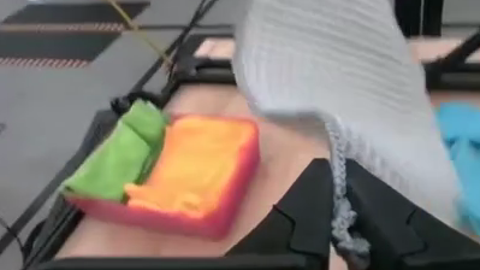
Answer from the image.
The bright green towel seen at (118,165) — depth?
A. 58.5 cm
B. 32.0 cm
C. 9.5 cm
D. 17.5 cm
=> A
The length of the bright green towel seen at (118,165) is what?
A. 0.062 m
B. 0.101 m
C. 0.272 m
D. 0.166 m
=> D
